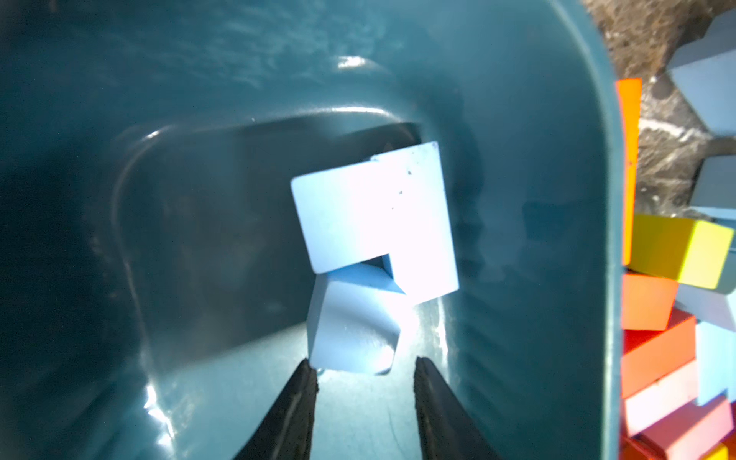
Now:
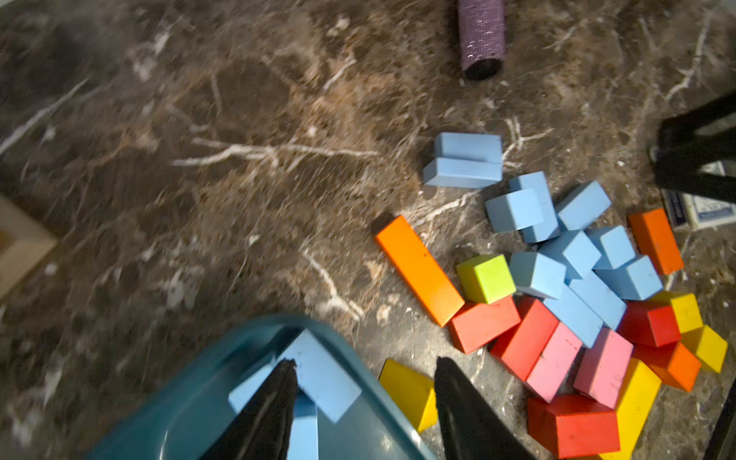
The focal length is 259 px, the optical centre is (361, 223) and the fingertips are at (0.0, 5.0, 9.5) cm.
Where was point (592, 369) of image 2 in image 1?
[680, 429]
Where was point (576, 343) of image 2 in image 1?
[692, 392]
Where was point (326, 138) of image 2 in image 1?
out of view
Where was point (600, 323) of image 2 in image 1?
[723, 388]
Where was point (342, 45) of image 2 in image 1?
out of view
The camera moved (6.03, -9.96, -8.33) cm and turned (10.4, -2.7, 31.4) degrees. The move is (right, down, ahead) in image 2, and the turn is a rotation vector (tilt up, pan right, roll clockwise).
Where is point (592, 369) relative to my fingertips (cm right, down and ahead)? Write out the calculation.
In image 1: (680, 429)
Lens distortion: small
Without the rotation = (680, 429) rotated by (-10.4, 2.7, -31.4) degrees = (839, 279)
Parallax in x = 839 - 592 = 247 px
Pixels from centre = 839 - 361 = 478 px
Depth = (focal length * move right - pixels from centre * move ahead) / parallax = (259 * 6.03 - 478 * (-8.33)) / 247 = (1561.77 - (-3981.74)) / 247 = 5543.51 / 247 = 22.4 cm
Right of the camera: about 20.1 cm
Down from the camera: about 12.0 cm
From the fingertips = (right, down, depth) - fingertips = (20.1, 12.0, 22.4) - (0.0, 5.0, 9.5) = (20.1, 7.0, 12.9) cm
Is that point where the fingertips would close? no
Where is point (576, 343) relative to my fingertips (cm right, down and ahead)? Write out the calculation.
In image 1: (692, 392)
Lens distortion: small
Without the rotation = (692, 392) rotated by (-10.4, 2.7, -31.4) degrees = (814, 235)
Parallax in x = 814 - 576 = 238 px
Pixels from centre = 814 - 361 = 453 px
Depth = (focal length * move right - pixels from centre * move ahead) / parallax = (259 * 6.03 - 453 * (-8.33)) / 238 = (1561.77 - (-3773.49)) / 238 = 5335.26 / 238 = 22.4 cm
Right of the camera: about 18.7 cm
Down from the camera: about 9.8 cm
From the fingertips = (right, down, depth) - fingertips = (18.7, 9.8, 22.4) - (0.0, 5.0, 9.5) = (18.7, 4.8, 12.9) cm
Is that point where the fingertips would close? no
